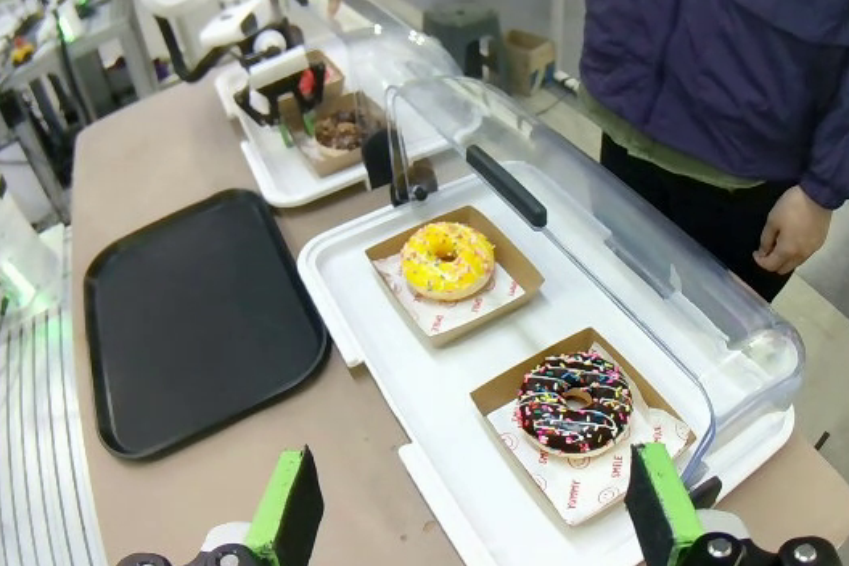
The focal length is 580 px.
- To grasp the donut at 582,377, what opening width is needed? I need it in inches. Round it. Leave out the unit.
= 4
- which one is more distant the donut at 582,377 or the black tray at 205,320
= black tray
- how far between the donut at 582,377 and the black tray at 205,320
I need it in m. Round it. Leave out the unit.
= 0.40
